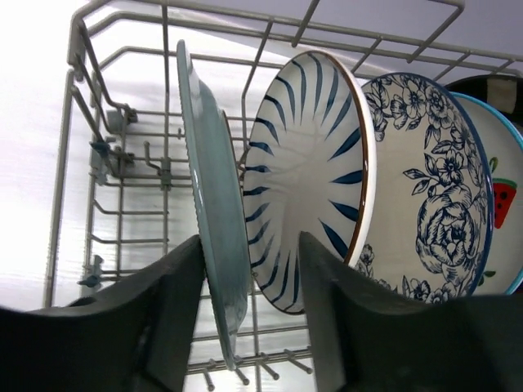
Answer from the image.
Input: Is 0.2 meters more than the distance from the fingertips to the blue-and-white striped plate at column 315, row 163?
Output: yep
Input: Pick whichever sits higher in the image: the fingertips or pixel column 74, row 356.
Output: In the image, the fingertips appear higher than pixel column 74, row 356.
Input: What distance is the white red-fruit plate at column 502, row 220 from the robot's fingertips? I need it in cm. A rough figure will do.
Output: roughly 20 centimeters
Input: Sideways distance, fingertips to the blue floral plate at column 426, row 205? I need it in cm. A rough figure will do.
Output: Just about 13 centimeters right.
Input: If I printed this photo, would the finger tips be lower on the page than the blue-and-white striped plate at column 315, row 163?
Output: Yep.
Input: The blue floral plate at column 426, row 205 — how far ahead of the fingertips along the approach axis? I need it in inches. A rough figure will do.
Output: Close to 3 inches.
